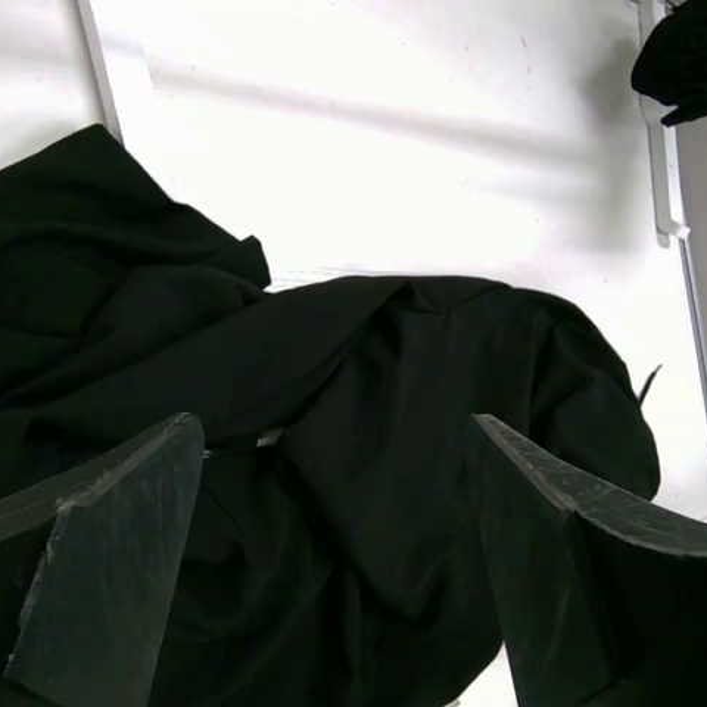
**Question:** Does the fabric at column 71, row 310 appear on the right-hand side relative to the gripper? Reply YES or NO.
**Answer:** NO

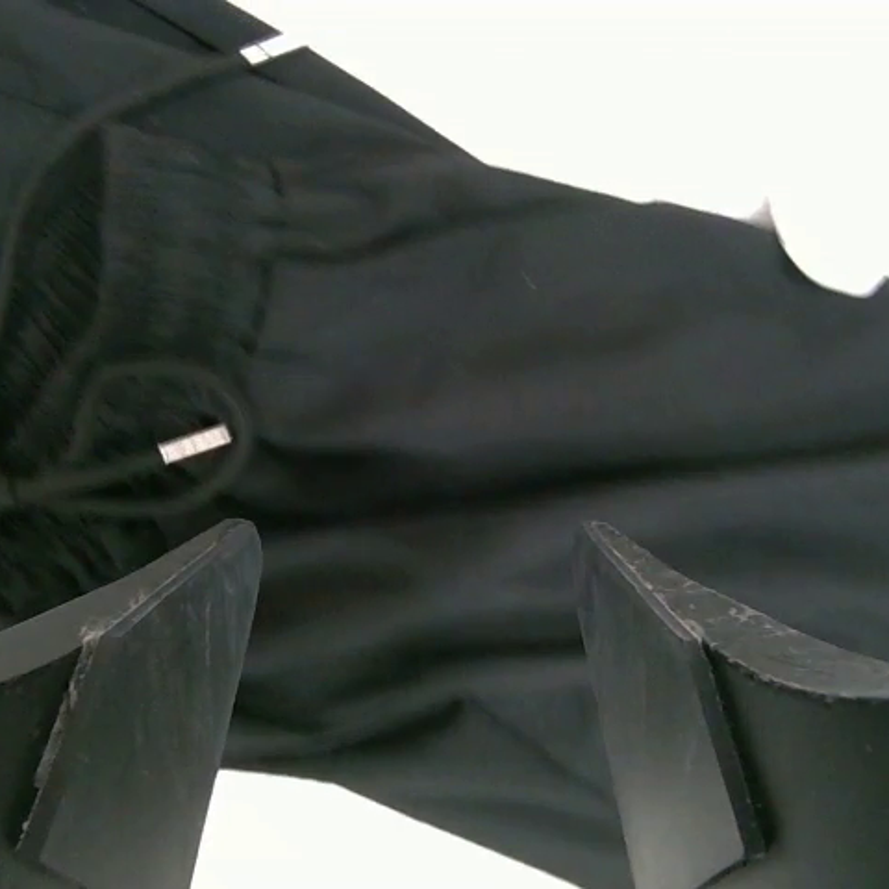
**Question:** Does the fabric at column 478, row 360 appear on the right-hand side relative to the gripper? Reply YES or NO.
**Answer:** YES

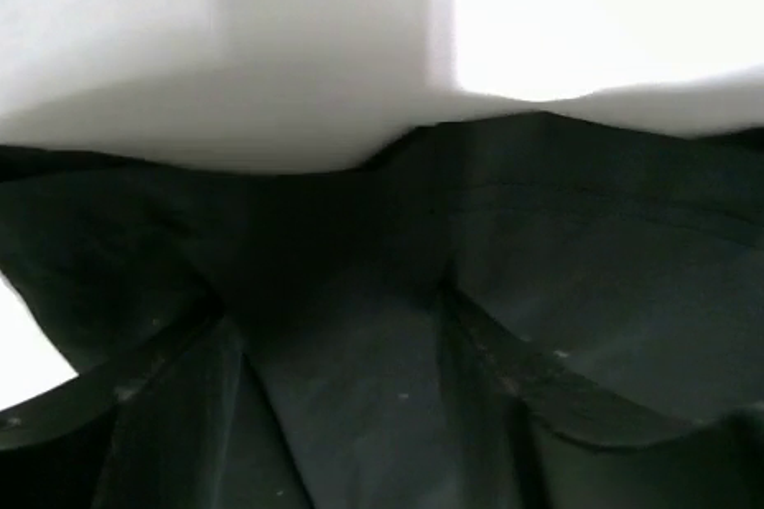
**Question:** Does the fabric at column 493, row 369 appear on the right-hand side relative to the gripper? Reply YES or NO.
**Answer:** YES

